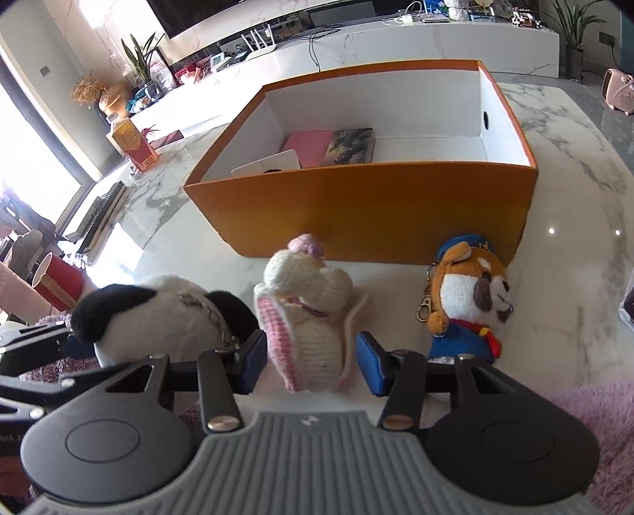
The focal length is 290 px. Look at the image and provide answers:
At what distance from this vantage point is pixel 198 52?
1.576 m

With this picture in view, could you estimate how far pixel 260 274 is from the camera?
0.309m

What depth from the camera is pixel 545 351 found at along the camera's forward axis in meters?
0.173

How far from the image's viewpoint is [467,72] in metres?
0.262

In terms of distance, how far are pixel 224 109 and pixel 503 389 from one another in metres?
2.087

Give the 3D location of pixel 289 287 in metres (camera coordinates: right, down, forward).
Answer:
(-0.014, 0.012, 0.179)

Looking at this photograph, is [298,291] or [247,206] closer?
[298,291]

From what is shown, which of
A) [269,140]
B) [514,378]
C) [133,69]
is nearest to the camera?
[514,378]

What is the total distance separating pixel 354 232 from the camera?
0.783 feet

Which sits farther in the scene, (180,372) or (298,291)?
(298,291)

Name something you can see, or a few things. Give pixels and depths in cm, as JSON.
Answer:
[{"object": "pink case", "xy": [311, 147], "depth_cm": 38.6}, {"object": "dark book", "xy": [351, 147], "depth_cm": 36.1}, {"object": "knitted bunny", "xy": [309, 317], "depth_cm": 18.6}, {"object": "dog keychain plush", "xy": [468, 305], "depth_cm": 16.6}]

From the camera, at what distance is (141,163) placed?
23.83 inches

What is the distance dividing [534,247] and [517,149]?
0.104 metres

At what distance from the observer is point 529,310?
0.196 m

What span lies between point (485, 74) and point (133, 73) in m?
2.573

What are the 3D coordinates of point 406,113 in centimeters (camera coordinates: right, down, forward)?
(12.1, -19.8, 33.3)

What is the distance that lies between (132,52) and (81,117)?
871 millimetres

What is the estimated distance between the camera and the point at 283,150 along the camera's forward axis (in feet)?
1.321
